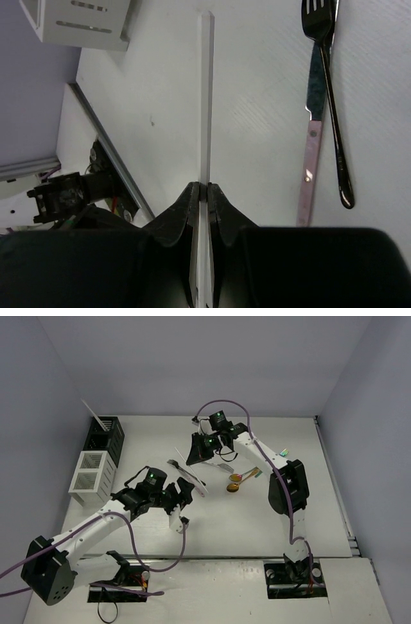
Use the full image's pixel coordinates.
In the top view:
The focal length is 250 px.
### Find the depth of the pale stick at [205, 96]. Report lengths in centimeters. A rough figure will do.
13 centimeters

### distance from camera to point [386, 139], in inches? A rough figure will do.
8 inches

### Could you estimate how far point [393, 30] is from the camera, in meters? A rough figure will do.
0.19 meters

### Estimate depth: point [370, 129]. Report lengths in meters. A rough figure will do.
0.21 meters

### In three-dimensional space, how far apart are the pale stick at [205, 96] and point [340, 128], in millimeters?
156 millimeters

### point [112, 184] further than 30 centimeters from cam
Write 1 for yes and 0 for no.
1

